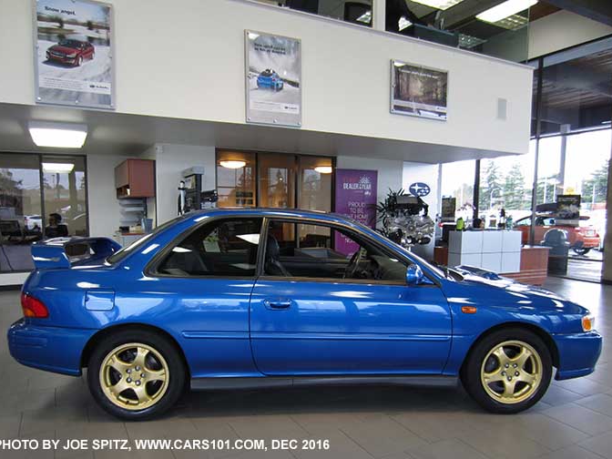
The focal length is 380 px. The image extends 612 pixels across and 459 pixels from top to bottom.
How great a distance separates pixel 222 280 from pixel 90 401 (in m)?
1.50

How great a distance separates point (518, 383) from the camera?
9.33 feet

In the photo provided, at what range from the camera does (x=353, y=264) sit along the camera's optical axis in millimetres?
3216

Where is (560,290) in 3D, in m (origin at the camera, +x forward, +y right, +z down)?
(8.18, 5.45, 1.30)

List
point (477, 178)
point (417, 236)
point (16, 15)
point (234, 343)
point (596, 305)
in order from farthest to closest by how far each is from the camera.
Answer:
point (477, 178), point (417, 236), point (596, 305), point (16, 15), point (234, 343)

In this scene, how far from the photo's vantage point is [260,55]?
5.13 m

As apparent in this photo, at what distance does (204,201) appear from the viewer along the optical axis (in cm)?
612

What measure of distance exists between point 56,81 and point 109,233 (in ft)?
15.1

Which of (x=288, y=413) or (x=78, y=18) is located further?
(x=78, y=18)

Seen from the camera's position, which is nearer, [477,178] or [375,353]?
[375,353]

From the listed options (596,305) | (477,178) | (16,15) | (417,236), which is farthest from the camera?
(477,178)

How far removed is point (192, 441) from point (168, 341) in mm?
641

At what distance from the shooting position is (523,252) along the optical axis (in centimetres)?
856

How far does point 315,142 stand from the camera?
6.73m

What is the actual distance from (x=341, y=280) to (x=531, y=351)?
1.50m

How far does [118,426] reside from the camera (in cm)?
257

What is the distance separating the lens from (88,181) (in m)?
8.02

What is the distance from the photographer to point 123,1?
4.45 meters

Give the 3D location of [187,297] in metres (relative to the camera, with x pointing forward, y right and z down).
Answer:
(2.52, -0.78, 0.45)

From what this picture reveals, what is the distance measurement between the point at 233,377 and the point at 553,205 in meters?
10.8

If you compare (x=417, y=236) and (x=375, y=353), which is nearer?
(x=375, y=353)

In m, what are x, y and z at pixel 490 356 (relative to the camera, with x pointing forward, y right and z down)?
(2.79, 1.34, 0.93)

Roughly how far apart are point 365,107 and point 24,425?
540cm
